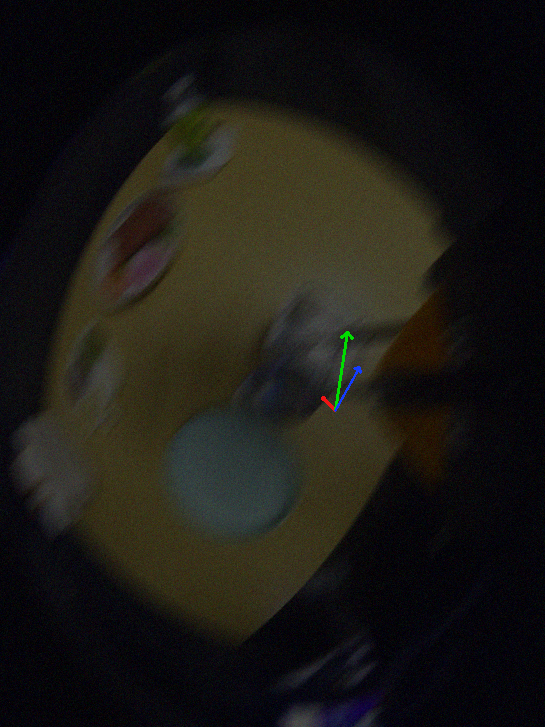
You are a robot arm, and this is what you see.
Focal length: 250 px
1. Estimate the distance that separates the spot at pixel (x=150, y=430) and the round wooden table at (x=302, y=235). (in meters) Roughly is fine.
approximately 0.39 m
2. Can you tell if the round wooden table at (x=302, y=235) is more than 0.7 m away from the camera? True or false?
false
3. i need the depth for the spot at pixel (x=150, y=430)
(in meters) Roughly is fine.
approximately 0.33 m
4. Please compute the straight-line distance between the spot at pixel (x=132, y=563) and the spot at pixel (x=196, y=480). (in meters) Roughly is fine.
approximately 0.37 m
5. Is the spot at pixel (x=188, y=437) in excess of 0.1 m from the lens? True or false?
true
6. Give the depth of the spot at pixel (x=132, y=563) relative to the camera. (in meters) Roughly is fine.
approximately 0.33 m
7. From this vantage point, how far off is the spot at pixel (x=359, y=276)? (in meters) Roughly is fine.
approximately 0.33 m
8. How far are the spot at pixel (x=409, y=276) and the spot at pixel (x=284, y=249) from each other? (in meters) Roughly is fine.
approximately 0.23 m
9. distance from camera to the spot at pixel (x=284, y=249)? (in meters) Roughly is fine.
approximately 0.33 m
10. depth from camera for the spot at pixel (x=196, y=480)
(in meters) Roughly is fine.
approximately 0.32 m
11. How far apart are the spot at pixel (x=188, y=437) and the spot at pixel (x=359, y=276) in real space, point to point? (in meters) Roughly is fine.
approximately 0.36 m
